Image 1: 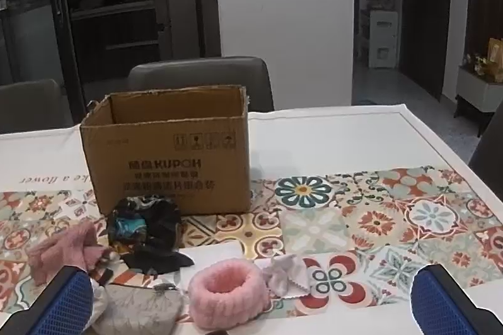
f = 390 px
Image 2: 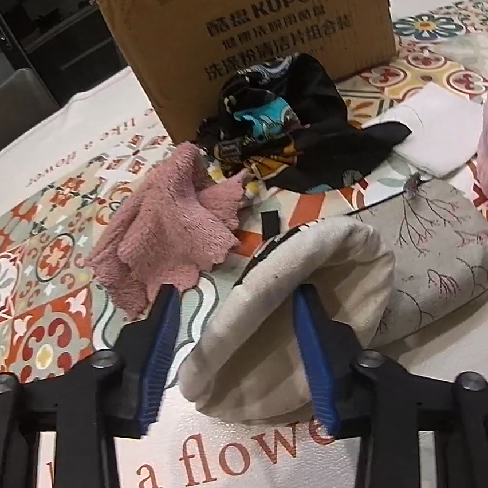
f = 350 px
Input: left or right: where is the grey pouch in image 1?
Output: left
